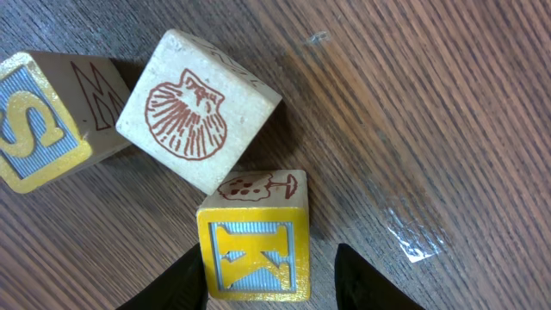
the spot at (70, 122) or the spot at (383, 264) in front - the spot at (70, 122)
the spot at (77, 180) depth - 11 cm
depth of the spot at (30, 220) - 12 cm
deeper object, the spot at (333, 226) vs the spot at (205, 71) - the spot at (333, 226)
